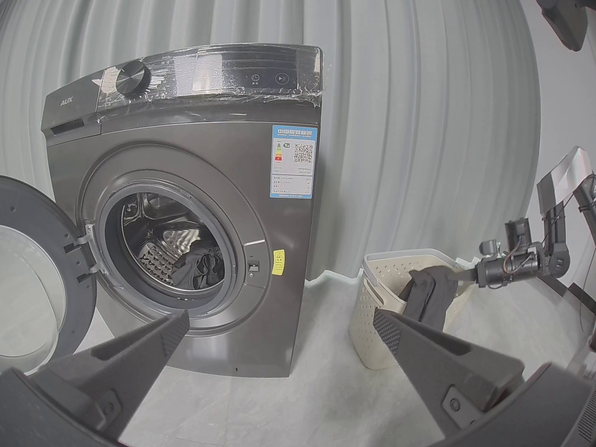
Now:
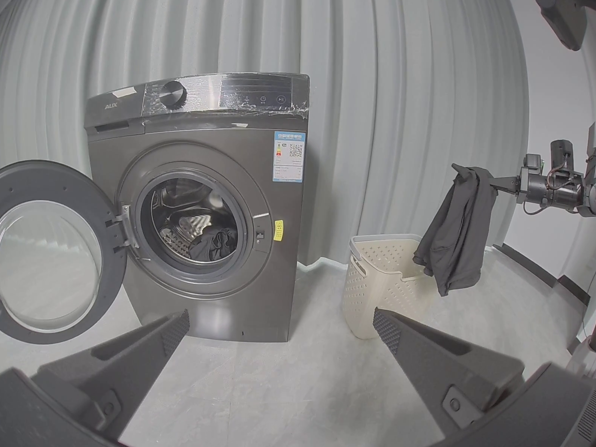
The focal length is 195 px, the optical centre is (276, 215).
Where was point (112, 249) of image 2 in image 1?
[76, 279]
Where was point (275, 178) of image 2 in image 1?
[274, 193]
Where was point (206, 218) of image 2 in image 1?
[194, 232]
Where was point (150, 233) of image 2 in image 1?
[122, 255]
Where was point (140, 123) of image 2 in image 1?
[96, 121]
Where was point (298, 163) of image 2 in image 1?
[306, 171]
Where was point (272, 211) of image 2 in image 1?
[269, 236]
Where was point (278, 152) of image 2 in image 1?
[277, 156]
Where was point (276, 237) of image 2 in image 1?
[276, 271]
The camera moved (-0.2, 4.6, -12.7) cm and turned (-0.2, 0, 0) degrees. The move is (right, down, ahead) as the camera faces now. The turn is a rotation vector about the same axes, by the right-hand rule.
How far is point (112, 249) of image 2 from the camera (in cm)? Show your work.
Same point in image 1: (76, 279)
Lens distortion: too large to triangulate
Depth ≈ 42.6 cm
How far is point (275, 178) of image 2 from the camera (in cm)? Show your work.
Same point in image 1: (274, 193)
Lens distortion: small
Without the rotation = (274, 193) rotated by (0.2, 0, 0) degrees = (274, 192)
Parallax in y = 192 − 178 = 14 px
Pixels from centre = 192 − 215 = -23 px
Depth = (focal length × move down − pixels from centre × move ahead) / parallax = (195 × 4.6 − (-23) × (-12.7)) / 14 = (897 − 292.1) / 14 = 604.9 / 14 = 43.2 cm
